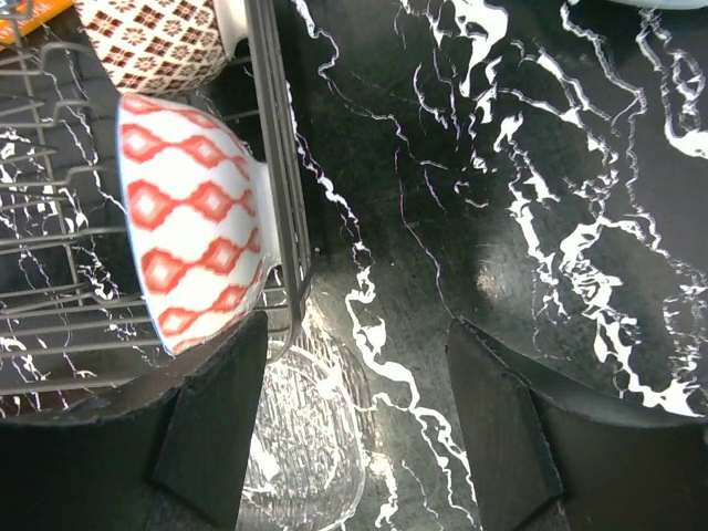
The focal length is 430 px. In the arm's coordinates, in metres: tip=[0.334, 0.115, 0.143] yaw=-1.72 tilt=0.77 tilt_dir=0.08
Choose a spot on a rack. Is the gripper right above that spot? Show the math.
Rack: at (77, 332)
Spot straight below the gripper: (401, 274)
Offset right in the image: about -0.248 m
Offset up in the image: about -0.049 m
Image right, in the arm's axes = (cos(yaw), sin(yaw)) = (cos(-1.72), sin(-1.72)) = (-0.149, -0.989)
Image up, in the arm's axes = (-sin(yaw), cos(yaw)) = (0.989, -0.149)
Move = offset right * image right + offset up * image up = -0.248 * (-0.149, -0.989) + (-0.049) * (0.989, -0.149) = (-0.012, 0.253) m
Target = tip + move = (0.334, 0.115) + (-0.012, 0.253) = (0.322, 0.368) m
Distance to move = sqrt((-0.012)^2 + 0.253^2) = 0.253 m
Lined up (within 0.02 m)? 0.253 >= 0.02, so no
